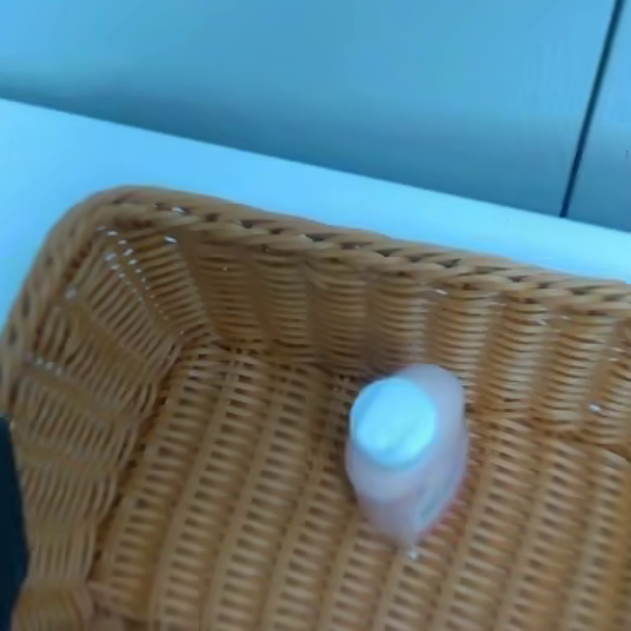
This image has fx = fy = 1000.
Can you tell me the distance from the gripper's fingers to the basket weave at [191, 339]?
34.4 cm.
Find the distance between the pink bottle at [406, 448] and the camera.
32.0 cm.
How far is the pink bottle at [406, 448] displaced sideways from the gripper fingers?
0.5 cm to the left.
